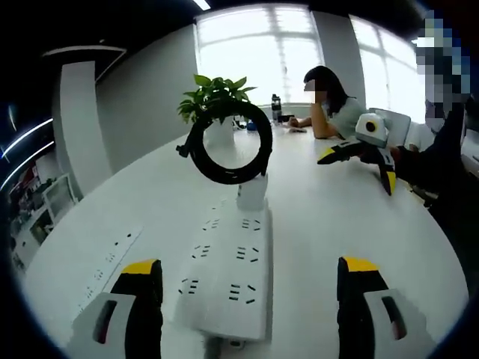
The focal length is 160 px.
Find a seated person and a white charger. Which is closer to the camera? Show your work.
Seated person: at (333, 105), depth ≈ 63.8 cm
White charger: at (252, 191), depth ≈ 20.3 cm
Depths: 20.3 < 63.8
Answer: white charger
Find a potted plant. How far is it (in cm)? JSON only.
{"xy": [218, 90], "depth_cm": 61.9}
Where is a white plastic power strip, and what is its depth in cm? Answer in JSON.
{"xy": [228, 273], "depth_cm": 12.7}
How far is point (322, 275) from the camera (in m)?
0.141
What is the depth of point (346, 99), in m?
0.604
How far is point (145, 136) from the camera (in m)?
2.152
